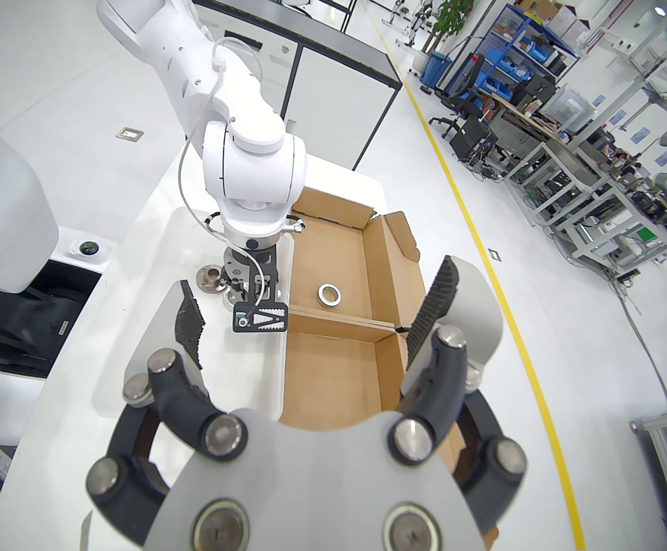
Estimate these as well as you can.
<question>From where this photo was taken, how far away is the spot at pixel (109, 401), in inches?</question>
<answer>9.9 in</answer>
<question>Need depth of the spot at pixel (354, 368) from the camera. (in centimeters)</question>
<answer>45.7 cm</answer>
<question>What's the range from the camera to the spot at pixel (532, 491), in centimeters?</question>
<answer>113.7 cm</answer>
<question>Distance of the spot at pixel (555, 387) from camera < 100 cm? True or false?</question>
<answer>False</answer>
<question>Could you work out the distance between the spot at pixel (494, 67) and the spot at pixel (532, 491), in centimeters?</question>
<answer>568.6 cm</answer>
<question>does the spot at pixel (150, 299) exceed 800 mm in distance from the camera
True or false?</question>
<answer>False</answer>
